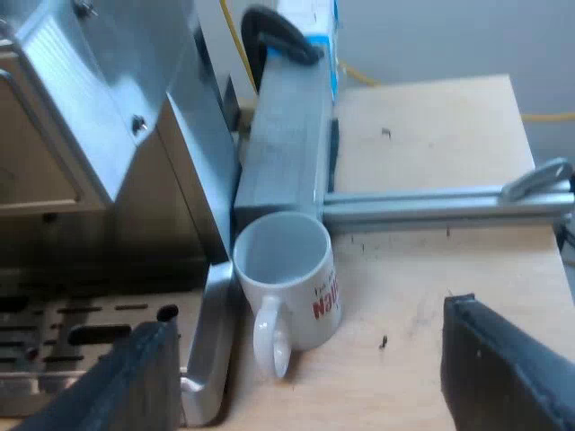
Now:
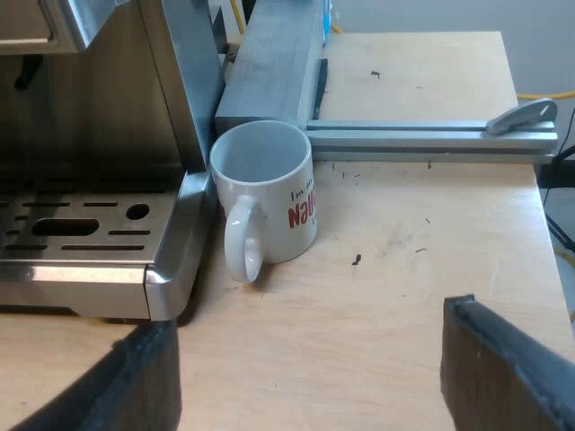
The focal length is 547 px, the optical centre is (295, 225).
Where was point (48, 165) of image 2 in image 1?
[78, 265]
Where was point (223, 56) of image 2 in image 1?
[236, 134]
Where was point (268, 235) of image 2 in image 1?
[294, 329]
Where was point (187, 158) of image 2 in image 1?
[210, 249]
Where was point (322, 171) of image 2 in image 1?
[342, 245]
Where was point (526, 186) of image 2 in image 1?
[548, 250]
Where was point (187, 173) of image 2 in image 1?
[211, 265]
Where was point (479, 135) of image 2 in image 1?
[495, 201]
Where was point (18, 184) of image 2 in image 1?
[50, 288]
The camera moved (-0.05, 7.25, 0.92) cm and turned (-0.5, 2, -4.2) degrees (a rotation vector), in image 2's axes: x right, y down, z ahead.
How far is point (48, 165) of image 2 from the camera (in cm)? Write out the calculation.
Same point in image 1: (78, 265)
Lens distortion: small
Corrected for the turn = (78, 265) rotated by (0.5, -2, 4.2) degrees = (53, 244)
Parallax in y = 244 − 165 = 79 px
Pixels from centre = 244 − 225 = 19 px
Depth = (focal length × move down − pixels from centre × move ahead) ÷ parallax = (547 × 7.25 − 19 × 0.92) ÷ 79 = (3965.75 − 17.48) ÷ 79 = 3948.27 ÷ 79 = 50.0 cm
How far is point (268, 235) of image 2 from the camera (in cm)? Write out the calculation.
Same point in image 1: (294, 329)
Lens distortion: small
Corrected for the turn = (294, 329) rotated by (0.5, -2, 4.2) degrees = (267, 323)
Parallax in y = 323 − 235 = 88 px
Pixels from centre = 323 − 225 = 98 px
Depth = (focal length × move down − pixels from centre × move ahead) ÷ parallax = (547 × 7.25 − 98 × 0.92) ÷ 88 = (3965.75 − 90.16) ÷ 88 = 3875.59 ÷ 88 = 44.0 cm
